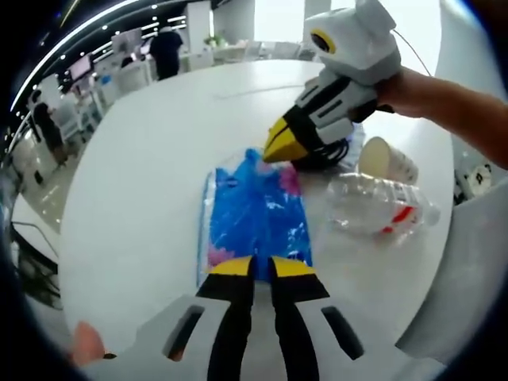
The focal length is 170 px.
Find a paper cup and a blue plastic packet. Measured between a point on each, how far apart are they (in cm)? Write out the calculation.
Paper cup: at (382, 160), depth: about 16.6 cm
Blue plastic packet: at (252, 213), depth: about 14.0 cm
Gap across the image: about 16.5 cm
Depth gap = 16.6 - 14.0 = 2.6 cm
Straight-line distance = sqrt(gap across the image^2 + depth gap^2) = sqrt(16.5^2 + 2.6^2) = 16.7 cm
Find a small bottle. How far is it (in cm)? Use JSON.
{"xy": [366, 204], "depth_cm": 14.5}
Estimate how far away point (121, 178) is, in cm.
21.0
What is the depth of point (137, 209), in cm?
17.5
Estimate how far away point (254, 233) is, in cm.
13.1
